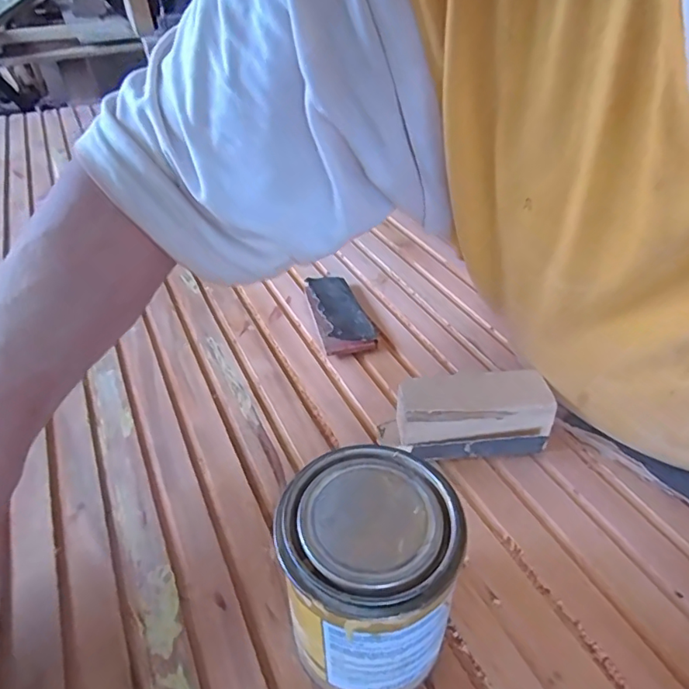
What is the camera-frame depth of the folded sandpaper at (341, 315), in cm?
50.8
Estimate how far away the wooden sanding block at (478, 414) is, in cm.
38.5
